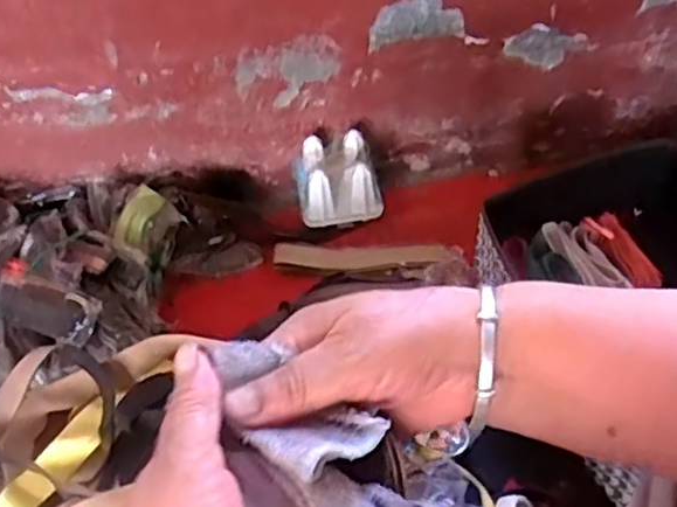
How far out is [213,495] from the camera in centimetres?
25.5

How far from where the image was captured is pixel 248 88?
103.9 cm

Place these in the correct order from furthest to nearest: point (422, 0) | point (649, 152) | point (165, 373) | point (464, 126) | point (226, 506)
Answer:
1. point (464, 126)
2. point (422, 0)
3. point (649, 152)
4. point (165, 373)
5. point (226, 506)

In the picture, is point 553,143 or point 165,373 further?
point 553,143

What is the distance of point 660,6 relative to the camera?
1.05m

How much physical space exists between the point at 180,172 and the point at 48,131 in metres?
0.20

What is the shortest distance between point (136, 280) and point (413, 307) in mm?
697

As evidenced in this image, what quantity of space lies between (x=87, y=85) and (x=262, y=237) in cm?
33.4

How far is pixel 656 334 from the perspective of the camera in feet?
0.98

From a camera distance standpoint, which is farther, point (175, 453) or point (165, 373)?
point (165, 373)

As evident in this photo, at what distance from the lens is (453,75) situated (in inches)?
42.27

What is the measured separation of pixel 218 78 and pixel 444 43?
331 mm

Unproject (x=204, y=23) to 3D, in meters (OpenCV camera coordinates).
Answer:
(-0.182, -0.311, 0.970)

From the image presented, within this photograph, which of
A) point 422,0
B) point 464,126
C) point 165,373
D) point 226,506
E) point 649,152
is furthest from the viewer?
point 464,126

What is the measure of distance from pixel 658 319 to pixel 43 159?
1001 mm

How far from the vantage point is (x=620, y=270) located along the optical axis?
36.45 inches

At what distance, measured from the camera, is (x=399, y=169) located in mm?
1188

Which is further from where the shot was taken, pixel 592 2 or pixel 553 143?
pixel 553 143

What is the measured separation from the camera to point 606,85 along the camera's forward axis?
1.15 meters

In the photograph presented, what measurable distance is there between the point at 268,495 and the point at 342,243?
0.83 metres

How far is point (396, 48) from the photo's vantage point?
3.402 ft

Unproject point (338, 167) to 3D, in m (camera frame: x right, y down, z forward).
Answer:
(0.000, -0.131, 1.091)

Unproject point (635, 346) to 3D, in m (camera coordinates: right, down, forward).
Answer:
(0.123, 0.038, 0.295)
